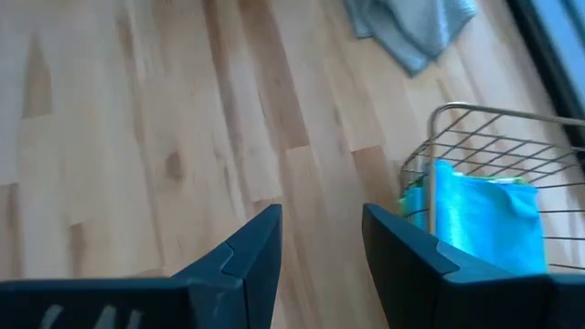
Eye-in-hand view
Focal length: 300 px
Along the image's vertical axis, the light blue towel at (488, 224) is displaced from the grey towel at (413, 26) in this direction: down.
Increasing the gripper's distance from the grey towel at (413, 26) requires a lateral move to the left.
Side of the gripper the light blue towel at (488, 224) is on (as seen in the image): right
